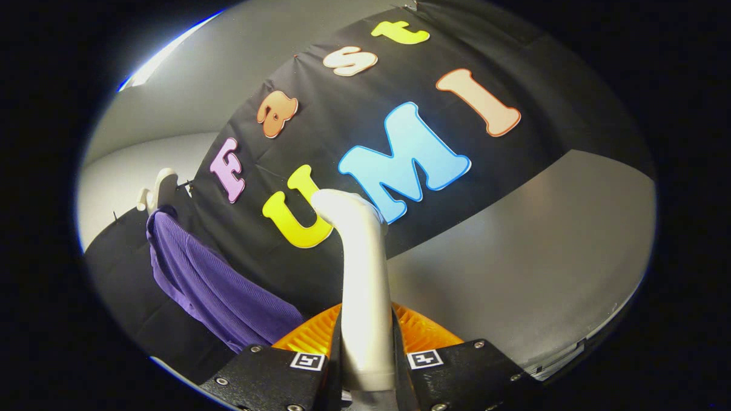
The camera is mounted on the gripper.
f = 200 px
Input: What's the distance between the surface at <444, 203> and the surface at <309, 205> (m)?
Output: Just about 0.476 m.
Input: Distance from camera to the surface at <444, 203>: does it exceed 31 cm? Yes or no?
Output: yes
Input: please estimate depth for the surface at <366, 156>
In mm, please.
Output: Maybe 629 mm.
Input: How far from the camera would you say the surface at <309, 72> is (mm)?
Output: Looks like 642 mm.
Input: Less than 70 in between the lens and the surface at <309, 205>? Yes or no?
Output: yes
